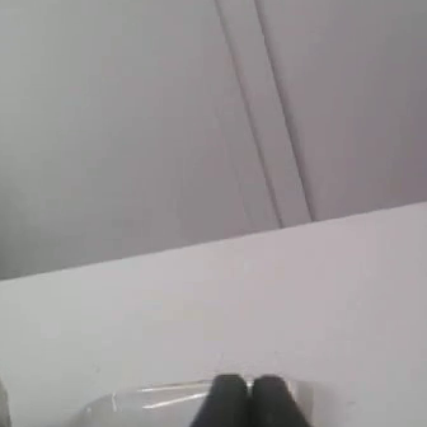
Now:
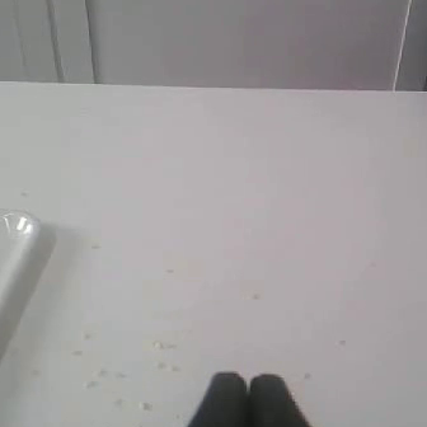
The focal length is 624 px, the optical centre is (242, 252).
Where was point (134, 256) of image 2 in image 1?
[391, 409]
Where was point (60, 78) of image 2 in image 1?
[280, 218]
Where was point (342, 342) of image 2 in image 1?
out of view
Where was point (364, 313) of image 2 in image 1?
out of view
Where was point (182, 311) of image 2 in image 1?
out of view
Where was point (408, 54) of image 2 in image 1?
out of view
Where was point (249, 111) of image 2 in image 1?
out of view
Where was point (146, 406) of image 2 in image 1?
out of view
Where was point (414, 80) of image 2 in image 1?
out of view
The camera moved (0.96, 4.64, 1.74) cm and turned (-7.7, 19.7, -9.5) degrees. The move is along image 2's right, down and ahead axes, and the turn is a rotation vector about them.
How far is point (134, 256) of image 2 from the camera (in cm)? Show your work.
In image 1: (391, 409)
Lens distortion: small
Corrected for the turn = (391, 409) rotated by (7.7, -19.7, 9.5) degrees = (153, 324)
Shift in y = 324 - 256 = 68 px
Pixels from centre = 324 - 252 = 72 px
Depth = (focal length * move down - pixels from centre * move ahead) / shift = (624 * 4.64 - 72 * 1.74) / 68 = (2895.36 - 125.28) / 68 = 2770.08 / 68 = 40.7 cm
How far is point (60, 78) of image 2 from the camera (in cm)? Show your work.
In image 1: (280, 218)
Lens distortion: small
Corrected for the turn = (280, 218) rotated by (7.7, -19.7, 9.5) degrees = (73, 118)
Shift in y = 118 - 78 = 40 px
Pixels from centre = 118 - 252 = -134 px
Depth = (focal length * move down - pixels from centre * move ahead) / shift = (624 * 4.64 - (-134) * 1.74) / 40 = (2895.36 - (-233.16)) / 40 = 3128.52 / 40 = 78.2 cm
